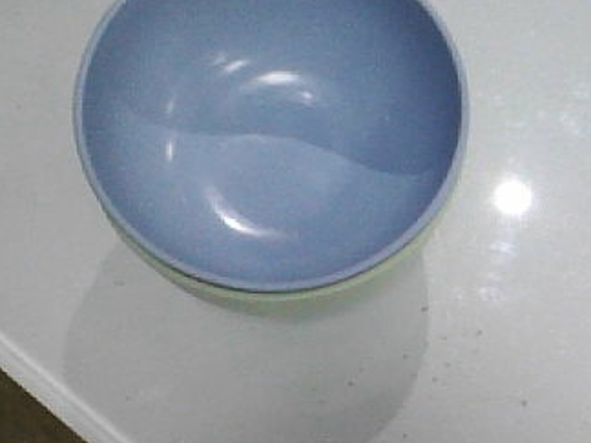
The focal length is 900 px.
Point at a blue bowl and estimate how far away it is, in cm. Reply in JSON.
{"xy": [270, 113], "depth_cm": 36.9}
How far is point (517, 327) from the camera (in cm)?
35.3
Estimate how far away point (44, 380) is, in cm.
34.5
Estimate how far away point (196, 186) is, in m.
0.357
